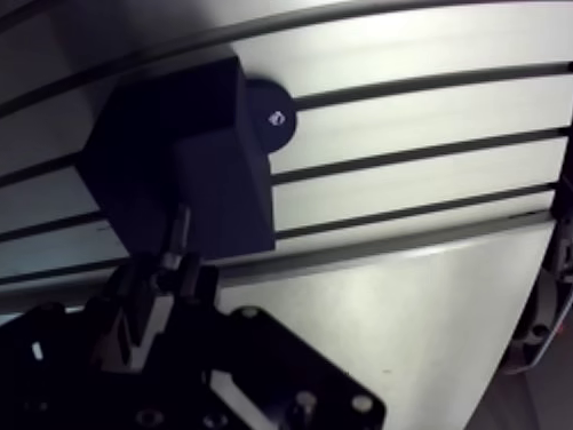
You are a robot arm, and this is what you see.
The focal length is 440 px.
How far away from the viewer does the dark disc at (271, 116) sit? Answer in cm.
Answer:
23 centimeters.
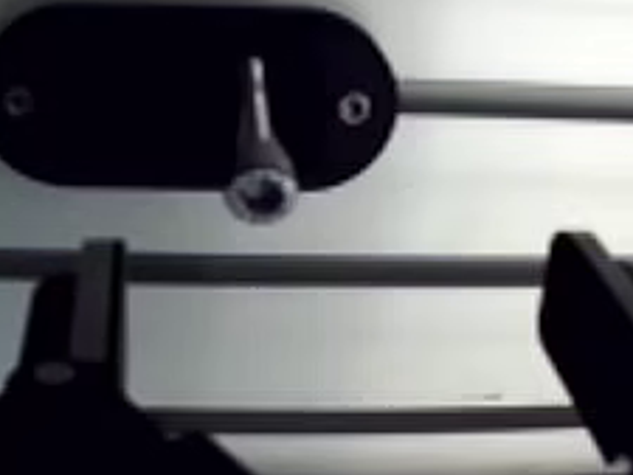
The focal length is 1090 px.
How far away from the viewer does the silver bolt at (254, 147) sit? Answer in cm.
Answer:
23 centimeters.
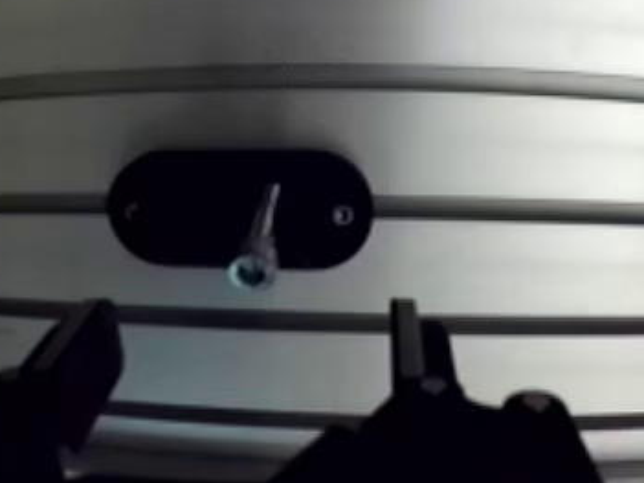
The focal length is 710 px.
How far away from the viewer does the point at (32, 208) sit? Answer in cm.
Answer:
29 centimeters.
